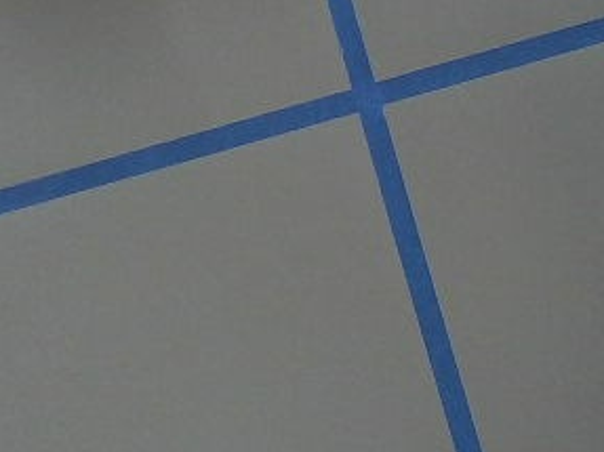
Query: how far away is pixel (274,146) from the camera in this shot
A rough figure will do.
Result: About 39 centimetres.
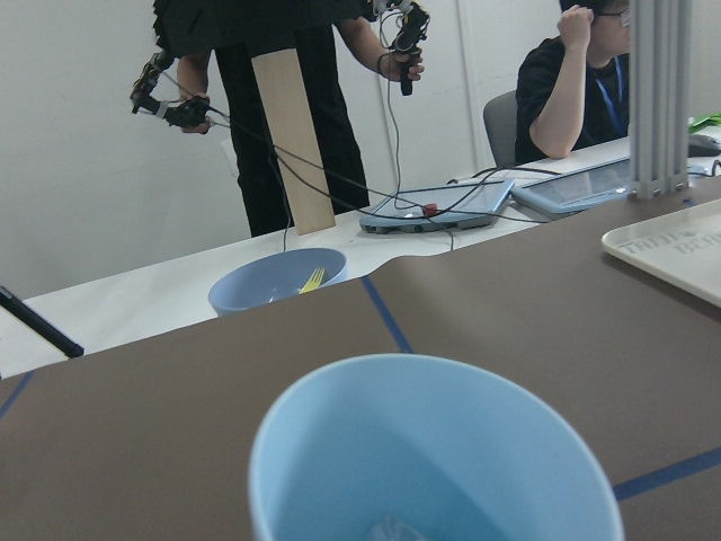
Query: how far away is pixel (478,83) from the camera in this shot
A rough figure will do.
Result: About 257 centimetres.
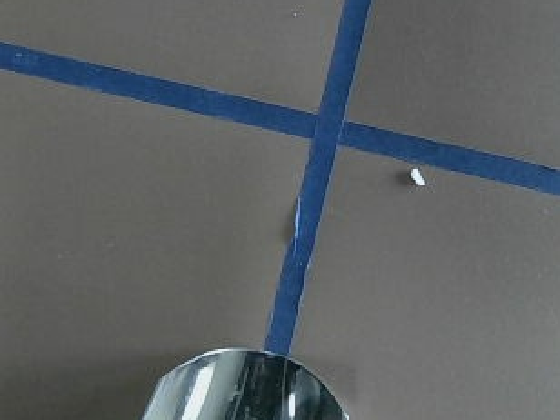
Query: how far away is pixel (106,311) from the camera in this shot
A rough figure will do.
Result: About 33 centimetres.
